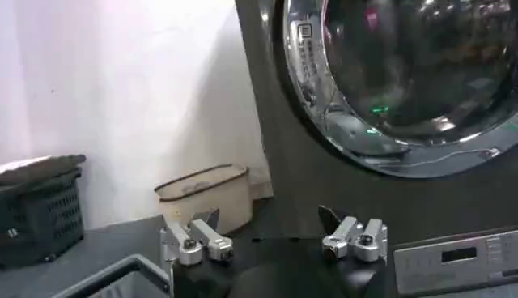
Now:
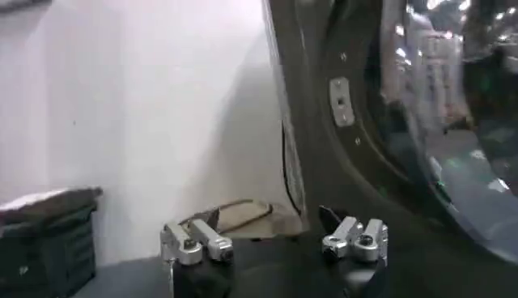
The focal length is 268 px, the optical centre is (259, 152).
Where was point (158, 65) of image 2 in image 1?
[133, 32]
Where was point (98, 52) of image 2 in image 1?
[70, 16]
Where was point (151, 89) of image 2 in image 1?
[128, 56]
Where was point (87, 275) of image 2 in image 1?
[76, 237]
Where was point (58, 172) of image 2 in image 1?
[39, 140]
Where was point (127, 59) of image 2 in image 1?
[101, 25]
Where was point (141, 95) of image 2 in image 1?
[118, 62]
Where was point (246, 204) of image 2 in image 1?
[225, 168]
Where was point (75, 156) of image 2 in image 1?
[55, 124]
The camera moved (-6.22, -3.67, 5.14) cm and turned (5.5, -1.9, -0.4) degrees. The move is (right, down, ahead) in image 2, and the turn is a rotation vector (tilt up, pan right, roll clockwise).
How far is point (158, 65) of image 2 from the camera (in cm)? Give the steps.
Same point in image 1: (133, 32)
Lens distortion: small
With the camera's turn undone = (133, 32) rotated by (-5.5, 1.9, 0.4) degrees = (149, 62)
Disparity in x = 149 - 158 = -9 px, too small to triangulate
Depth by eye ≈ 119.0 cm
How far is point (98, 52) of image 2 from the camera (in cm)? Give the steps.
Same point in image 1: (70, 16)
Lens distortion: small
With the camera's turn undone = (70, 16) rotated by (-5.5, 1.9, 0.4) degrees = (91, 48)
Disparity in x = 91 - 98 = -7 px, too small to triangulate
Depth by eye ≈ 118.9 cm
